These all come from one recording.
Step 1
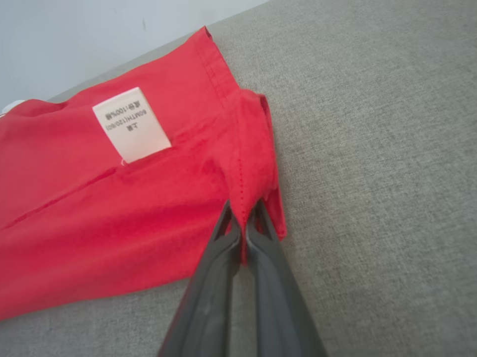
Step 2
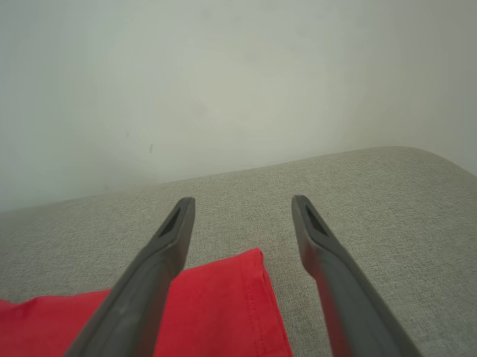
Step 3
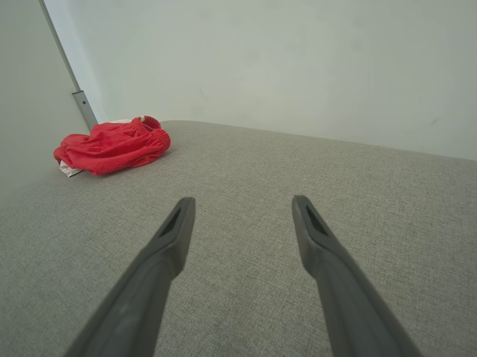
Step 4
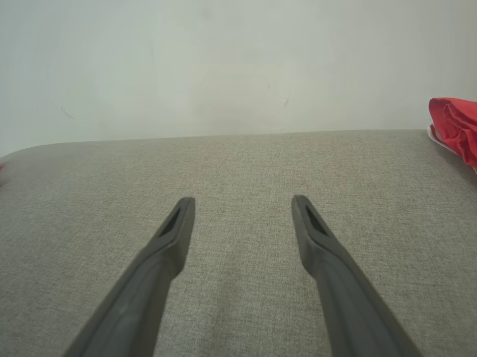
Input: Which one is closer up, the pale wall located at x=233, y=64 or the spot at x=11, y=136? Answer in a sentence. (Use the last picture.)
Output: That's the pale wall located at x=233, y=64.
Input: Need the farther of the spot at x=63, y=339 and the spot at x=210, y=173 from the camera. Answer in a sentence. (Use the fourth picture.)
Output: That's the spot at x=210, y=173.
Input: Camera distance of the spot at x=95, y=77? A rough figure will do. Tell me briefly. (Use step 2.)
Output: 15 inches, roughly.
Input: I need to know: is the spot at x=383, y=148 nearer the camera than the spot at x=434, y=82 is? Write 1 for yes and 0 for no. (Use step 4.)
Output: 1
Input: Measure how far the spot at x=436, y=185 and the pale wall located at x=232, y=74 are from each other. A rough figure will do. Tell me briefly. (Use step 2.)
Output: approx 13 inches
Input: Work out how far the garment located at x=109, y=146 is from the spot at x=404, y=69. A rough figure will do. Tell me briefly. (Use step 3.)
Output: Roughly 20 inches in a straight line.
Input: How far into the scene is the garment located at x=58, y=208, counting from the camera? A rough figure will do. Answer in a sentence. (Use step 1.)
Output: I'd estimate 6 inches.
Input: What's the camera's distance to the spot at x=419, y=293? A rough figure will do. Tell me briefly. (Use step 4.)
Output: About 5 inches.
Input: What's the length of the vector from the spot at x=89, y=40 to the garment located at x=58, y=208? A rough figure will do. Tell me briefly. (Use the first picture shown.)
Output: Just about 17 inches.
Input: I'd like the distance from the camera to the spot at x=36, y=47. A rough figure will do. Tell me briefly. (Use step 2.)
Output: Depth: 14 inches.
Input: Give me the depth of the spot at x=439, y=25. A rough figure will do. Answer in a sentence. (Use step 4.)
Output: The depth is 13 inches.
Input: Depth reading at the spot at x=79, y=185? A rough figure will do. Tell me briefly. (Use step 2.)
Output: 19 inches.
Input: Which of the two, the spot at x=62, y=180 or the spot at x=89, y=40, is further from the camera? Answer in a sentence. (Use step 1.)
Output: The spot at x=89, y=40 is the farther one.
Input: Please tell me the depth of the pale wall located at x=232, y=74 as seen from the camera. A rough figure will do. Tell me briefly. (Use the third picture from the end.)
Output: Roughly 16 inches from the viewpoint.
